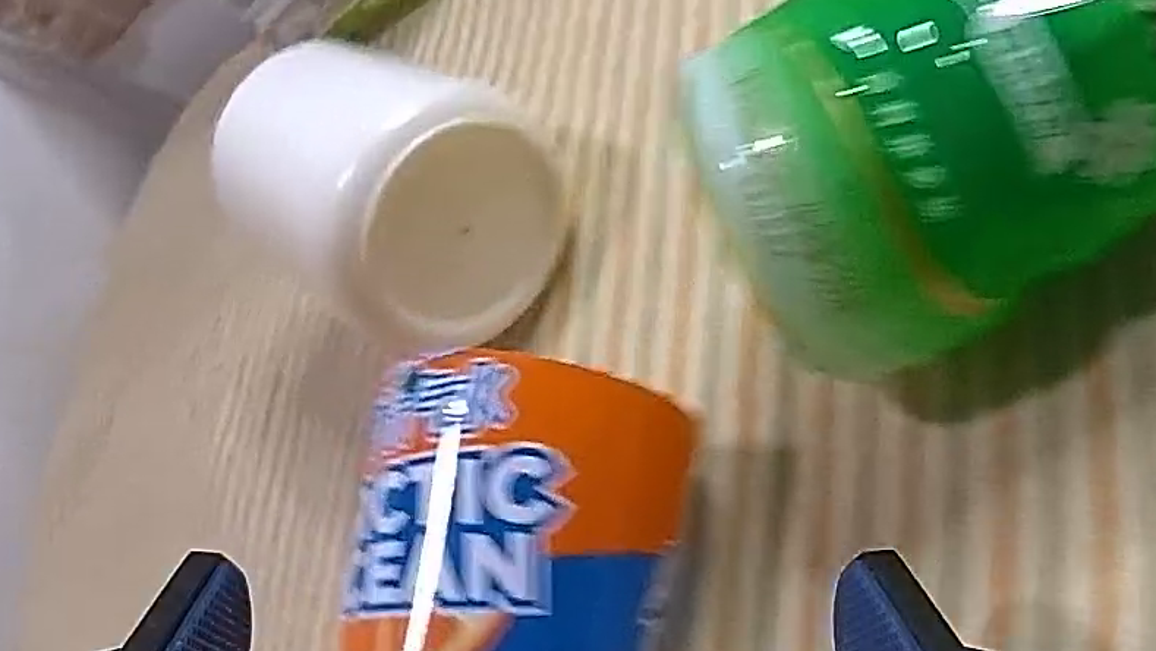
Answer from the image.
the green cup near <1045, 81> camera range: 0.104 meters.
the white cup near <400, 184> width, estimated: 0.061 meters.
point-to-point distance the green cup near <1045, 81>–the white cup near <400, 184>: 0.134 meters.
